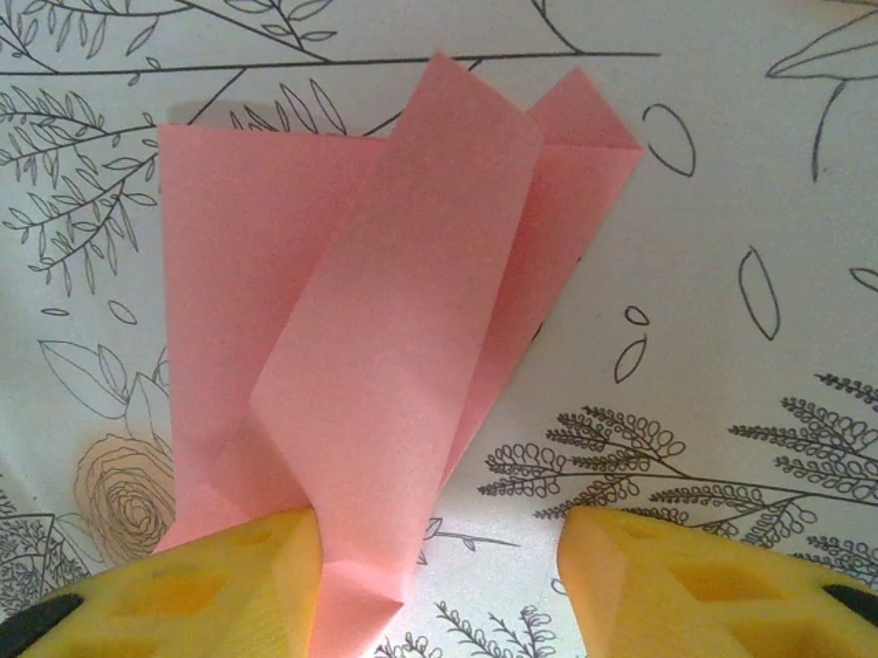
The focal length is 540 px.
Compute the distance along the gripper's forward axis from the finger tips to the thin salmon-pink paper @ (364, 287). [millimetres] Number only. 8
right shift needed to reach the thin salmon-pink paper @ (364, 287)? nope
